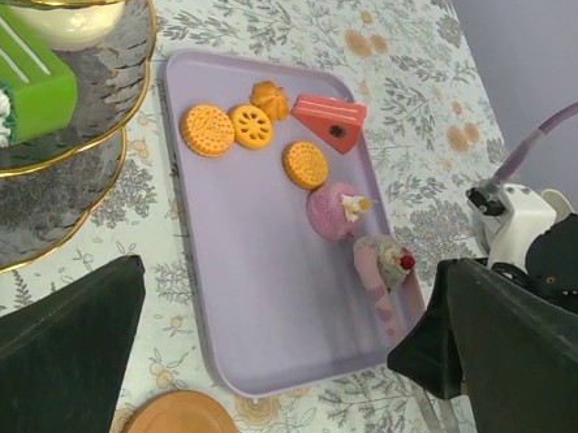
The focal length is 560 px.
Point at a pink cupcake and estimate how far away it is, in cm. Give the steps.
Position in the image: (335, 208)
Edges: (320, 236), (348, 185)
Size in pixels = √((348 − 320)² + (236 − 185)²) = 58 px
True size ≈ 5.6 cm
Distance = focal length × true size / size in pixels = 560 × 5.6 / 58 = 54.1 cm
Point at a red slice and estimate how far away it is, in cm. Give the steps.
Position in the image: (330, 120)
Edges: (294, 116), (362, 131)
Size in pixels = √((362 − 294)² + (131 − 116)²) = 70 px
True size ≈ 7.1 cm
Distance = focal length × true size / size in pixels = 560 × 7.1 / 70 = 56.8 cm
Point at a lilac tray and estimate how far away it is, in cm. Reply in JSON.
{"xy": [258, 256], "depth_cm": 48.0}
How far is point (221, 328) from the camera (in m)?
0.44
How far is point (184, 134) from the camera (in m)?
0.48
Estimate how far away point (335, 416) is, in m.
0.47
